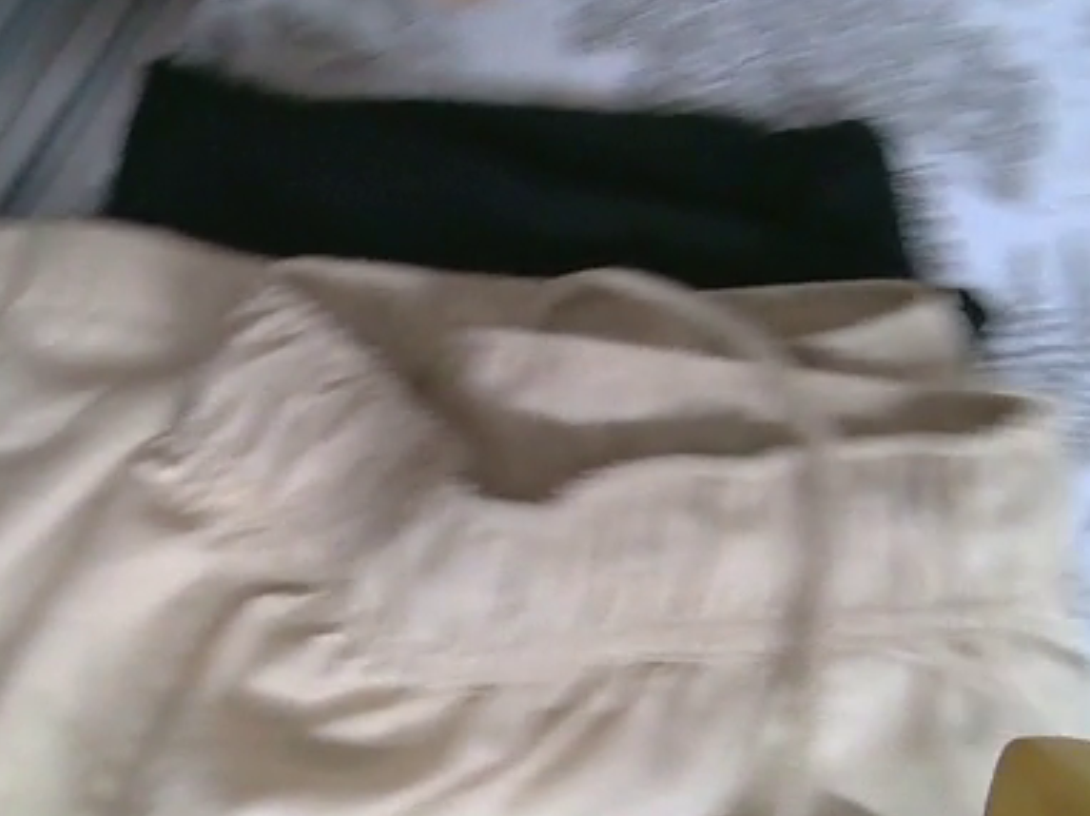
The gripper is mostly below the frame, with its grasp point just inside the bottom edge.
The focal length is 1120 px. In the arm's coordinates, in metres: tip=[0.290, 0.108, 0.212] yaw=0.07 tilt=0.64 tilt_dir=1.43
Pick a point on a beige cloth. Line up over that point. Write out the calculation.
Beige cloth: at (429, 566)
Spot straight below the gripper: (330, 680)
Error right in the picture ≈ 0.017 m
Error up in the picture ≈ 0.021 m
Picture right, in the arm's axes = (cos(yaw), sin(yaw)) = (cos(0.07), sin(0.07)) = (0.998, 0.070)
Picture up, in the arm's axes = (-sin(yaw), cos(yaw)) = (-0.070, 0.998)
Move = error right × picture right + error up × picture up = 0.017 × (0.998, 0.070) + 0.021 × (-0.070, 0.998) = (0.015, 0.022) m
Target = tip + move = (0.290, 0.108) + (0.015, 0.022) = (0.305, 0.130) m
Length of the move = √(0.015² + 0.022²) = 0.027 m
Lined up already (within 0.02 m)? 0.027 ≥ 0.02, so no
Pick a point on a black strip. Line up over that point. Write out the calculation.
Black strip: at (515, 178)
Spot straight below the gripper: (330, 680)
Error right in the picture ≈ 0.052 m
Error up in the picture ≈ 0.123 m
Picture right, in the arm's axes = (cos(yaw), sin(yaw)) = (cos(0.07), sin(0.07)) = (0.998, 0.070)
Picture up, in the arm's axes = (-sin(yaw), cos(yaw)) = (-0.070, 0.998)
Move = error right × picture right + error up × picture up = 0.052 × (0.998, 0.070) + 0.123 × (-0.070, 0.998) = (0.043, 0.126) m
Target = tip + move = (0.290, 0.108) + (0.043, 0.126) = (0.333, 0.234) m
Length of the move = √(0.043² + 0.126²) = 0.133 m
Lined up already (within 0.02 m)? 0.133 ≥ 0.02, so no
